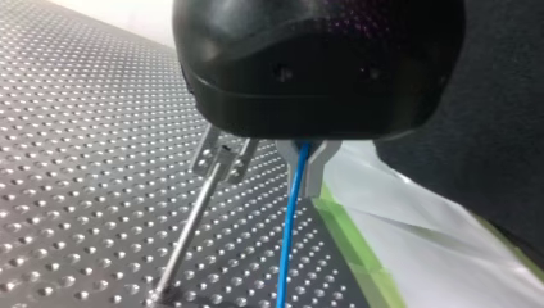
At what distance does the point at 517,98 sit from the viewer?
724 millimetres

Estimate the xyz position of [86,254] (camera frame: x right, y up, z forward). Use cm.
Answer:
(-13.1, -6.1, 27.0)

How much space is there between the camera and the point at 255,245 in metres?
0.368

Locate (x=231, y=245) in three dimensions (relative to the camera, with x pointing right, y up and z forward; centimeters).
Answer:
(-4.0, -7.1, 34.9)

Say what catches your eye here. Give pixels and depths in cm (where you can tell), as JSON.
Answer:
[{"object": "thin post", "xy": [187, 231], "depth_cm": 24.7}, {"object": "blue cable", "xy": [289, 236]}]

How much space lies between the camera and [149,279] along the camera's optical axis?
0.277m

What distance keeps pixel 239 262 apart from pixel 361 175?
408mm

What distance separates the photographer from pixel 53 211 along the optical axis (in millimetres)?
290

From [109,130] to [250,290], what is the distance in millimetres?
239

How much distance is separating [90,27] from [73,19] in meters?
0.030

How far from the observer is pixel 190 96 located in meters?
0.616

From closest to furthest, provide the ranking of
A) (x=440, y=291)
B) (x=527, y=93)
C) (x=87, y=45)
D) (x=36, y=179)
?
1. (x=36, y=179)
2. (x=440, y=291)
3. (x=87, y=45)
4. (x=527, y=93)

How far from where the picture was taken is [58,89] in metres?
0.448

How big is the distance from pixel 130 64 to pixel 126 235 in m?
0.398

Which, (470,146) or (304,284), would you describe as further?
(470,146)

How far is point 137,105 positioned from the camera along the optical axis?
0.506m

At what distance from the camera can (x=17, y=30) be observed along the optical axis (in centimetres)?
53.8

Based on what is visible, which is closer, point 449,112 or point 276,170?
point 276,170
